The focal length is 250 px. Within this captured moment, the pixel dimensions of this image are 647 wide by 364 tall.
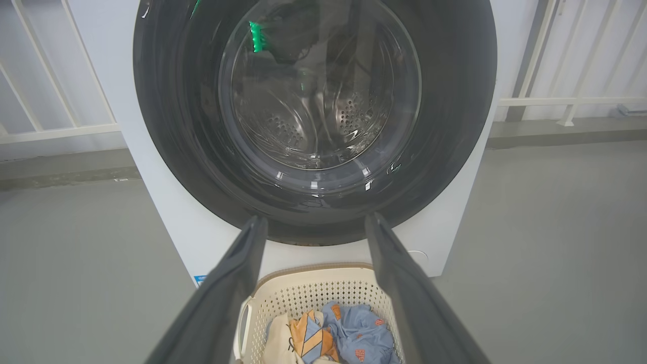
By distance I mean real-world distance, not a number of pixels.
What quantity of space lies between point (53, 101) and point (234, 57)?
1.15 m

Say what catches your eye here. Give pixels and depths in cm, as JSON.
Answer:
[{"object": "door", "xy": [313, 111], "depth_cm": 41.9}, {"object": "basket", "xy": [313, 288], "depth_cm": 52.8}]

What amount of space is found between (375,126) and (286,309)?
42.1cm

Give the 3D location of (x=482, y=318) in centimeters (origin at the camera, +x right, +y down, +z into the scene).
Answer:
(34.9, 30.8, 53.0)

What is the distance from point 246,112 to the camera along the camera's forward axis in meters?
0.39

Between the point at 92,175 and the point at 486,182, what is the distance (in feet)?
5.58

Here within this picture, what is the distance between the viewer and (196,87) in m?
0.32

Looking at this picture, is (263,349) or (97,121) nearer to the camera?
(263,349)

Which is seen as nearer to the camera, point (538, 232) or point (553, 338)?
point (553, 338)

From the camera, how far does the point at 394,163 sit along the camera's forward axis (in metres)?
0.42

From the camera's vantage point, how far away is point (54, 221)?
2.927 feet

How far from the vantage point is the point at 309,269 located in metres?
0.52

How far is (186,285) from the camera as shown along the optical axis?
2.075ft

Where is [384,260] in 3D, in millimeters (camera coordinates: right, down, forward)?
(21, 28, 83)

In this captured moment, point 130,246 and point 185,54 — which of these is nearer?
point 185,54

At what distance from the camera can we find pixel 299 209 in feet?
1.39

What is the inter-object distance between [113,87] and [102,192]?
104.0 centimetres

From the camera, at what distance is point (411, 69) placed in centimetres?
36.1
